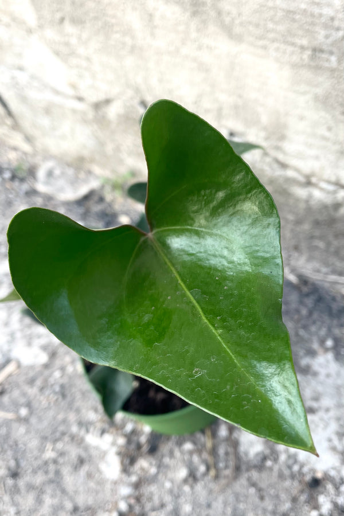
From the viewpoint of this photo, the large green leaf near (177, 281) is 31 centimetres away.
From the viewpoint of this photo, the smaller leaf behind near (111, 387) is 42 centimetres away.
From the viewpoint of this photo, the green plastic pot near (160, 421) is 46 centimetres away.
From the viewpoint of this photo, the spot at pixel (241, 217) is 29 centimetres away.
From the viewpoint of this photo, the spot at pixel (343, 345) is 56 centimetres away.
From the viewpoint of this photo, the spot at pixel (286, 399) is 27 centimetres away.
